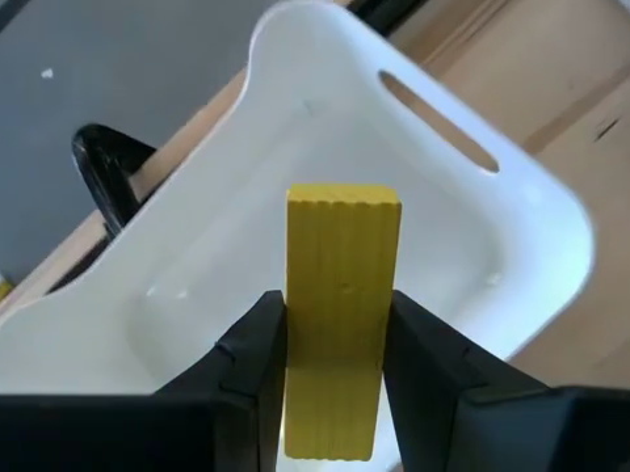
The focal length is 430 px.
Operator: Find a yellow block. Give the pixel, then the depth in centimeters.
Robot: 340,315, 9.4 centimeters
Operator: At what distance from the camera does the white bin at 448,209 appear?
Robot: 21.3 centimeters
